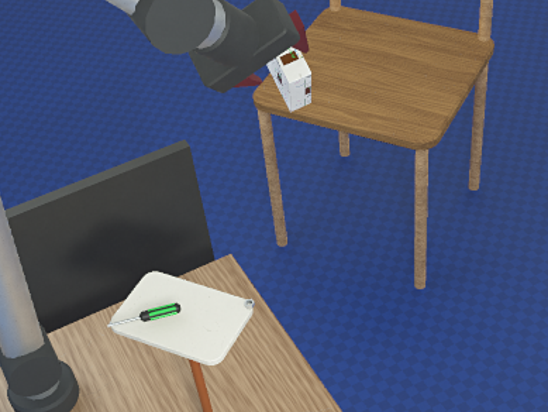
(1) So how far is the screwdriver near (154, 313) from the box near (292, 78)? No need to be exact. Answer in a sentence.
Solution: The box near (292, 78) lies at a distance from the screwdriver near (154, 313) of about 0.3 meters.
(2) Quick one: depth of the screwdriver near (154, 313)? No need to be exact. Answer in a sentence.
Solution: Measured from the camera, the screwdriver near (154, 313) is 1.0 meters away.
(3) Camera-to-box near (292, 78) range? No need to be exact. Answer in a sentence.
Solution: In camera coordinates, the box near (292, 78) has a depth of 1.1 meters.
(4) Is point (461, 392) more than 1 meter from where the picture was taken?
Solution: Yes.
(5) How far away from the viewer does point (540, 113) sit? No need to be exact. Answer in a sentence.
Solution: The range from the camera to point (540, 113) is 2.7 meters.
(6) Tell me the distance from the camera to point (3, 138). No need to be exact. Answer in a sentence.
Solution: The estimated depth of point (3, 138) from the camera is 2.8 meters.
